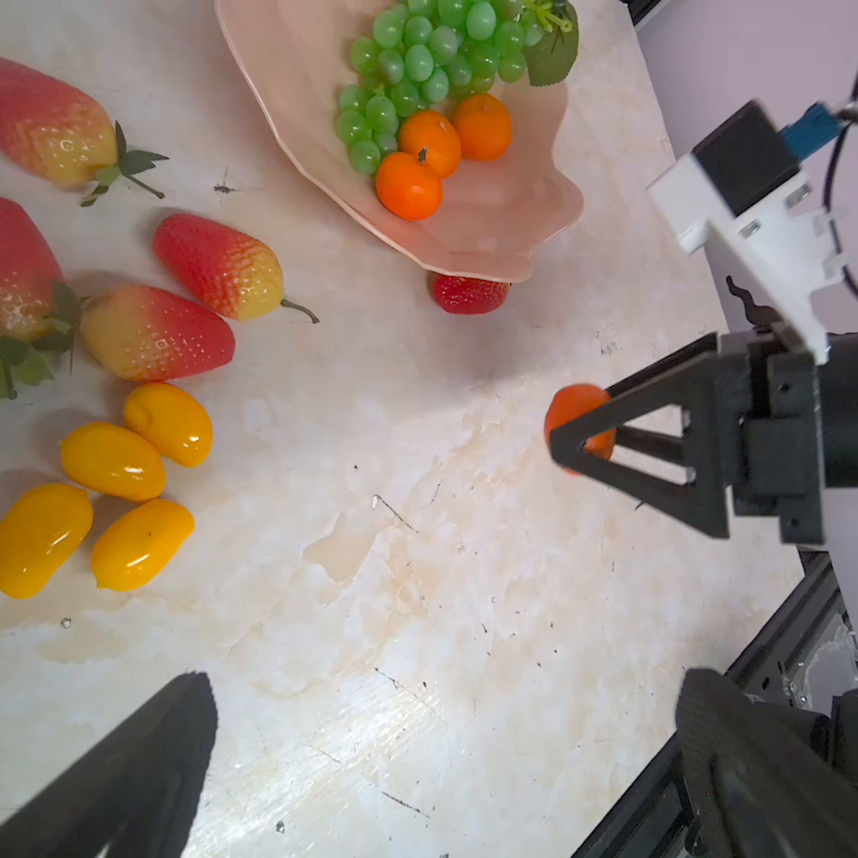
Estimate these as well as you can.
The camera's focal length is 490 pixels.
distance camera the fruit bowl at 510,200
It's 35.2cm away.
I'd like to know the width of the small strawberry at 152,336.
Around 3.6cm across.
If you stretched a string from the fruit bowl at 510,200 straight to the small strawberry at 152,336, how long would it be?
Looks like 25.4cm.
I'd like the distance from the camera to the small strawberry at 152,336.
20.2cm from the camera.
